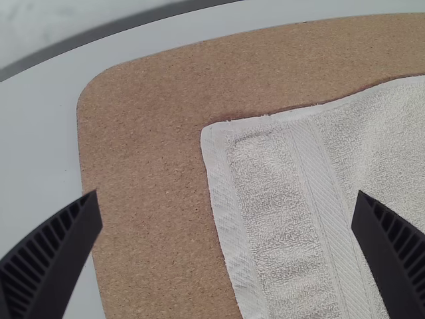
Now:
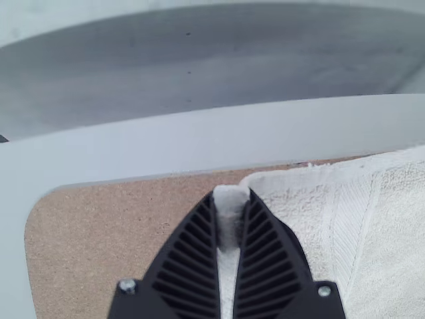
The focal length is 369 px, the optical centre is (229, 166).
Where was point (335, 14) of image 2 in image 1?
out of view
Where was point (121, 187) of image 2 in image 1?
[166, 52]
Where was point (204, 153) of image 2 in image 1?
[229, 25]
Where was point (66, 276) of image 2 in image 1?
[116, 127]
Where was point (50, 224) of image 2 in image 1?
[103, 91]
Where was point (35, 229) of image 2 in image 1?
[88, 99]
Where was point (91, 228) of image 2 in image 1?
[141, 84]
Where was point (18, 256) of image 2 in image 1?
[69, 126]
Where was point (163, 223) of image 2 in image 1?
[204, 69]
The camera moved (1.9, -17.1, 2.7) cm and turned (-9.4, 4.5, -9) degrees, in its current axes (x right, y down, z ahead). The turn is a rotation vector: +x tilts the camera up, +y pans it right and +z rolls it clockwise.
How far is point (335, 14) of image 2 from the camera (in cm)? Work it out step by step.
Match in image 1: out of view, so can't triangulate
Estimated depth ~ 57.9 cm
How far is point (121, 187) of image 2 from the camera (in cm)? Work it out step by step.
Match in image 1: (166, 52)
Lens distortion: too large to triangulate
Estimated depth ~ 25.2 cm
